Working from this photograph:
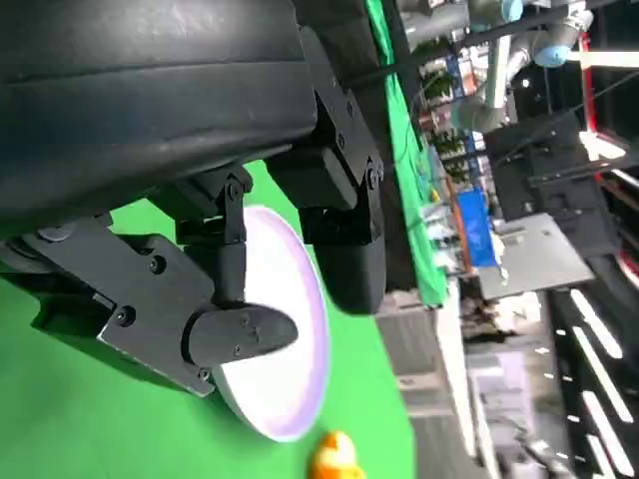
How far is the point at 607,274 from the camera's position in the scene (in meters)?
3.46

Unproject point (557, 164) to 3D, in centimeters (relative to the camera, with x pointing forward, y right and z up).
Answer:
(249.2, 148.6, 49.4)

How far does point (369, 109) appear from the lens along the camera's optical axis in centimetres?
92.7

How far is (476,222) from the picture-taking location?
3.942 feet

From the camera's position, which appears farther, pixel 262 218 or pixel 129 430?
pixel 262 218

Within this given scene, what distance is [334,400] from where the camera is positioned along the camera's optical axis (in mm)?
455

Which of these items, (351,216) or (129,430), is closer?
(351,216)

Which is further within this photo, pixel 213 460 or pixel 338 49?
pixel 338 49

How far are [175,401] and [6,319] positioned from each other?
0.352 feet

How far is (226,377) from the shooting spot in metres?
0.25

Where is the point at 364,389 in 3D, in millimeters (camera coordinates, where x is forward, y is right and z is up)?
(562, 57, -214)

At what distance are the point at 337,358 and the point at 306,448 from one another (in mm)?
140

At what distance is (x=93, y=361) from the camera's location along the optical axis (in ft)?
0.64

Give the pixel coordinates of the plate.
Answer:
(294, 348)

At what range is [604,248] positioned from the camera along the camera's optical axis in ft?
7.62

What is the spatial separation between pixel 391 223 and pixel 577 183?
6.595 feet

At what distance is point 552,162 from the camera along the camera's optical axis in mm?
2506

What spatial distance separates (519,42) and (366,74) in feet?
4.15
